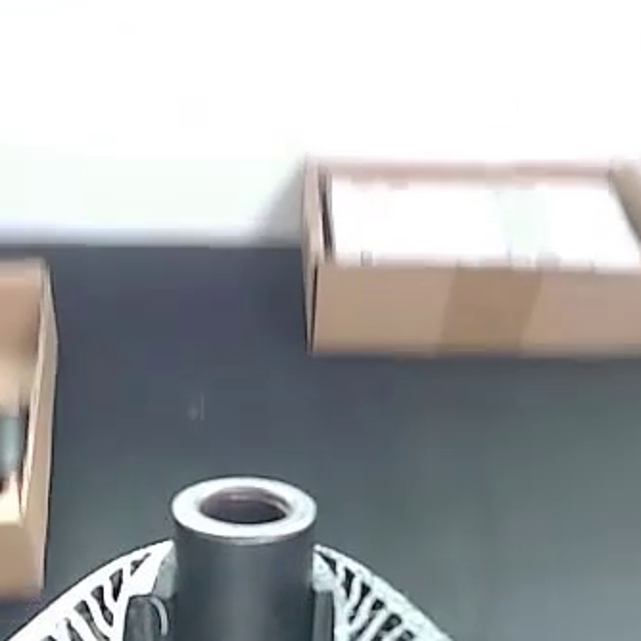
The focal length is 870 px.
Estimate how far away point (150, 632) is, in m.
0.118
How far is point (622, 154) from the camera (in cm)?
48.4
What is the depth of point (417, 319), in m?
0.413
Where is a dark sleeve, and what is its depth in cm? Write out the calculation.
Position in the image: (237, 622)
Opposite edges: (172, 622), (312, 624)
Span in pixels = sqrt((312 - 172)**2 + (624 - 622)**2) = 140 px
Physical span ~ 2.0 cm
Distance = focal length * physical span / span in pixels = 870 * 2.0 / 140 = 12.4 cm
